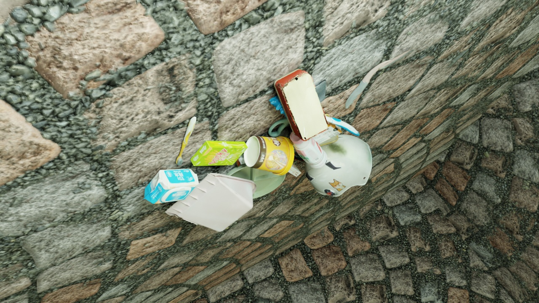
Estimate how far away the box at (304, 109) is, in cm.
97.4
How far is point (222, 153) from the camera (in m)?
1.087
